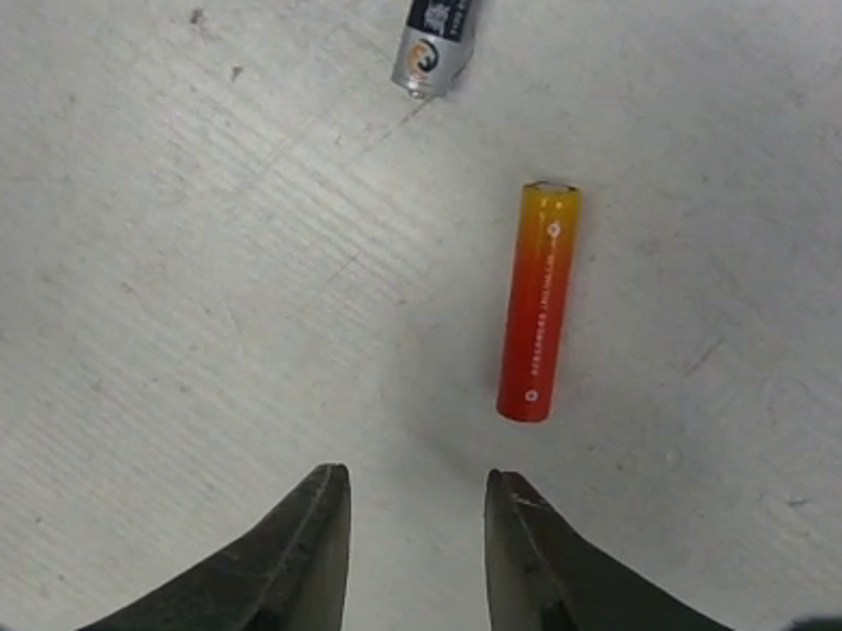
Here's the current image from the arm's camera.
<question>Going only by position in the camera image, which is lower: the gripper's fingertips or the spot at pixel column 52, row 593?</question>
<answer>The spot at pixel column 52, row 593</answer>
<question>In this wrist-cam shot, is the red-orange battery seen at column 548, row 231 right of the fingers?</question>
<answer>Yes</answer>
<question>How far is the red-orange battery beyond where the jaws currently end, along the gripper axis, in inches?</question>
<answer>1.2 inches</answer>
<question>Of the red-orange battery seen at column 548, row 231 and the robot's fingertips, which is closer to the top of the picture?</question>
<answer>The red-orange battery seen at column 548, row 231</answer>
